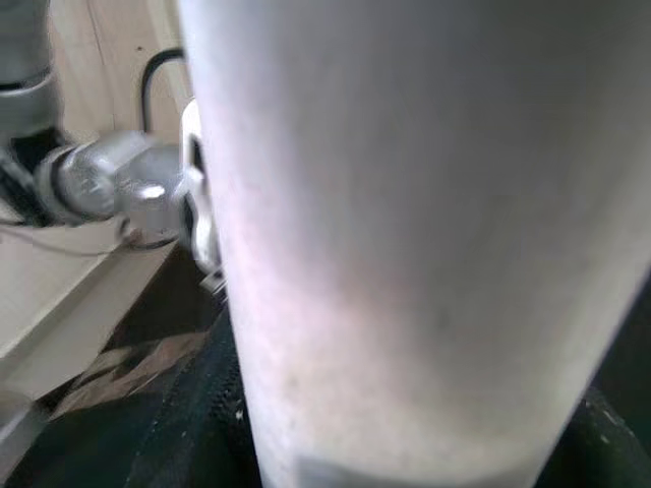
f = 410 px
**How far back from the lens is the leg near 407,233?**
~4.2 centimetres

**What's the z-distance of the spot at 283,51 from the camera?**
~3.8 centimetres

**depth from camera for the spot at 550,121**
~3.7 centimetres

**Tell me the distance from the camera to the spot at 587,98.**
~3.6 centimetres

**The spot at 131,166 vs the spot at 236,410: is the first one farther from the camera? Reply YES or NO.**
YES

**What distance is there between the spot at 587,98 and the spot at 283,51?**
~2.8 centimetres

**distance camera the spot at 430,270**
~4.4 centimetres

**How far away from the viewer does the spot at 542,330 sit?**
~4.8 centimetres

